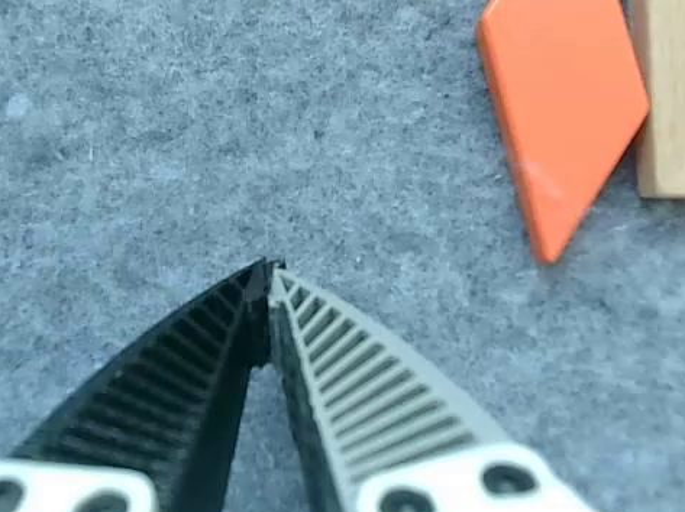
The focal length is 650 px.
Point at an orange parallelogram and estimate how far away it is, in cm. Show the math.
Pixel: (564, 65)
Edge pixels: (489, 86), (633, 47)
Size in pixels = √((633 - 489)² + (86 - 47)²) = 149 px
True size ≈ 2.6 cm
Depth = focal length · true size / size in pixels = 650 · 2.6 / 149 = 11.3 cm
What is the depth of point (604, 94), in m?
0.119
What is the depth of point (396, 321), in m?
0.127
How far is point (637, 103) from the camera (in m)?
0.118
